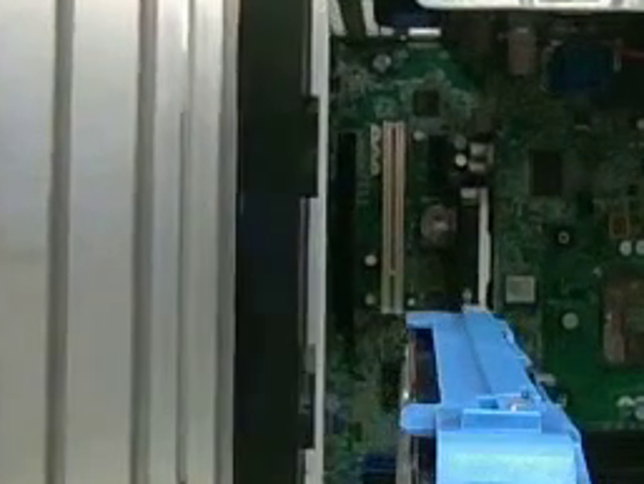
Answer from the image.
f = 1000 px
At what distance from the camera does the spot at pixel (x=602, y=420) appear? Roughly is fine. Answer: Approximately 45 cm.
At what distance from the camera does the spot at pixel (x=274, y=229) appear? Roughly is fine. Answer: Approximately 30 cm.
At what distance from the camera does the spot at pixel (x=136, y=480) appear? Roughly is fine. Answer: Approximately 49 cm.
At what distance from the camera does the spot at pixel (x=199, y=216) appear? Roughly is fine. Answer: Approximately 48 cm.
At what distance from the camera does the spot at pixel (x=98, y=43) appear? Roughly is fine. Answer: Approximately 48 cm.
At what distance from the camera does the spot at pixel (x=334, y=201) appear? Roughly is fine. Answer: Approximately 45 cm.
